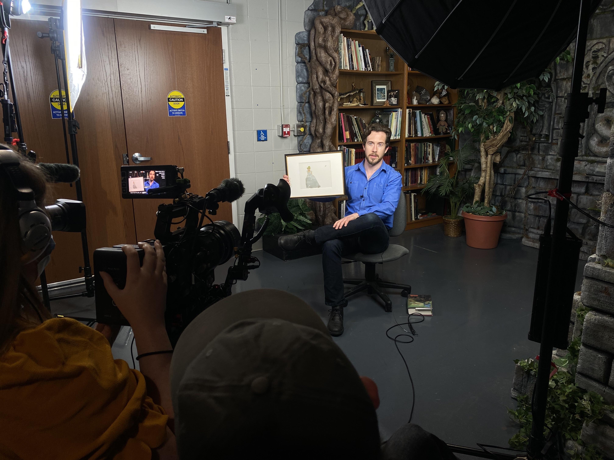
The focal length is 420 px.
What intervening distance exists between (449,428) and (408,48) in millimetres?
1534

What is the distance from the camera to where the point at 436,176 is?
5.11 metres

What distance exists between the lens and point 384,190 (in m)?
3.10

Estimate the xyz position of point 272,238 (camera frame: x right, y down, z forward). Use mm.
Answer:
(-349, 83, 4246)

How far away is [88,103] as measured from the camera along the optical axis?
134 inches

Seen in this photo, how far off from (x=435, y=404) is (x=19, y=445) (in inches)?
68.8

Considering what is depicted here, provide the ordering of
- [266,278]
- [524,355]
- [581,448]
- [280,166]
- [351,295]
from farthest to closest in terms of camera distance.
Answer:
[280,166] → [266,278] → [351,295] → [524,355] → [581,448]

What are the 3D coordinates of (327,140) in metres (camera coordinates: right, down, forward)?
(0.22, -0.94, 4.34)

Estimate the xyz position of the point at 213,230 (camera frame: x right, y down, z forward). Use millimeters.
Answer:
(-254, 1, 1124)

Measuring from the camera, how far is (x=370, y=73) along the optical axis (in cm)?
459

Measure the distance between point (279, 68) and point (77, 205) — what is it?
352 cm

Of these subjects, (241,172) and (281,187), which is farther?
(241,172)

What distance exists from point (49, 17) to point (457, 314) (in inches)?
135

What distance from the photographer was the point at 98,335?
0.73 m

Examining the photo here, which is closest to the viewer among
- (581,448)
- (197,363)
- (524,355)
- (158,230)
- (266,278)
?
(197,363)

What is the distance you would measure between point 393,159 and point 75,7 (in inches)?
139

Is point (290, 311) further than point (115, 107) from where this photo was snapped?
No

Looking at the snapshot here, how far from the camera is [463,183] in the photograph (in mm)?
4855

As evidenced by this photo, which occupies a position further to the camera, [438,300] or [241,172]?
[241,172]

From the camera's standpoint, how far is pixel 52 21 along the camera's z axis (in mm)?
2576

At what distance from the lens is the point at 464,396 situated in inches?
78.4

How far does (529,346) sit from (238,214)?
2873 millimetres

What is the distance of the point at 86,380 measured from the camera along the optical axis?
650 mm
